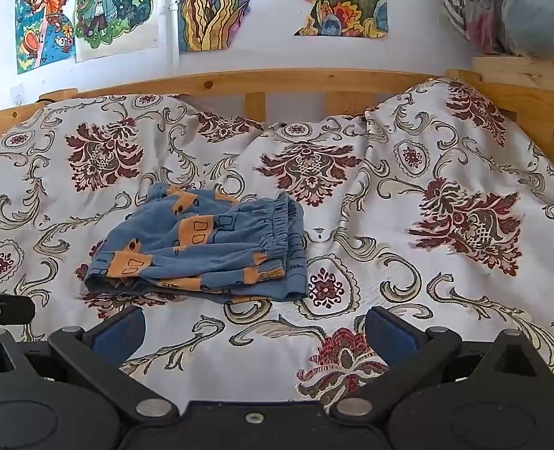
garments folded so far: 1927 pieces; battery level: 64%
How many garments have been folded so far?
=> 1927 pieces have been folded so far.
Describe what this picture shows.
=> A folded blue garment with orange patterns lies on a bed with a patterned cover, with colorful drawings on the wall behind and black gripper jaws in the foreground.
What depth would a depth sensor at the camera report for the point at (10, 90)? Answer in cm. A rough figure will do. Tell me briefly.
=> 76 cm, roughly.
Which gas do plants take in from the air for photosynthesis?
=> Carbon dioxide
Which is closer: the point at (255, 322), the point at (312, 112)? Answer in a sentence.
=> Pretty sure it's the point at (255, 322).
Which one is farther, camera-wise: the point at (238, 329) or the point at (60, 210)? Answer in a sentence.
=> The point at (60, 210) is deeper.
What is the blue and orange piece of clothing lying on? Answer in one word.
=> Bed
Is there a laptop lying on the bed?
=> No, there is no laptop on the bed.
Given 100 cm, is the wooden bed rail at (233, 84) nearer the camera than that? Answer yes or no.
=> yes
